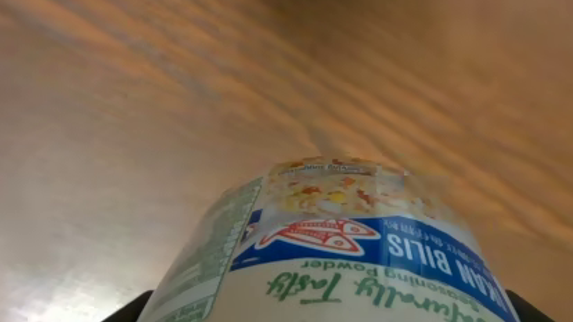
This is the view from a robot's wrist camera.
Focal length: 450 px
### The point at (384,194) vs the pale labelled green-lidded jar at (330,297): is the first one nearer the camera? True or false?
False

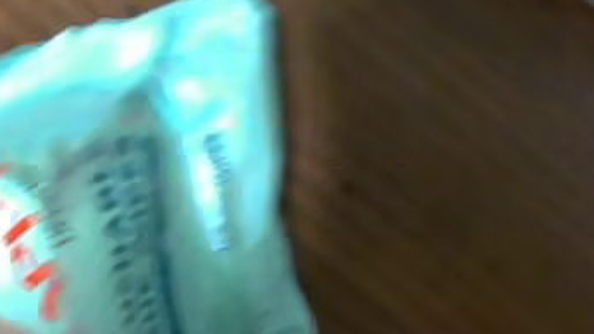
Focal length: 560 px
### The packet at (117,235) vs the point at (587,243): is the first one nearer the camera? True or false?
True

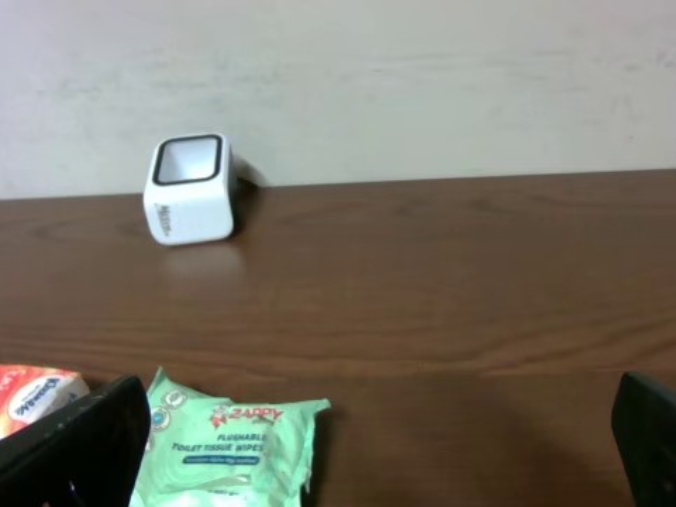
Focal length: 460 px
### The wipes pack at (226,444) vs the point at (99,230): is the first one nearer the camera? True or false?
True

